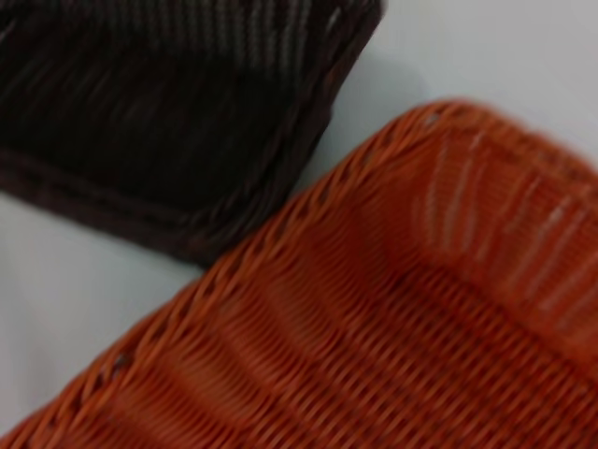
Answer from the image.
Need depth of the brown basket at (168, 122) from the camera. Answer in cm. Return JSON.
Answer: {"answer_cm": 41.5}
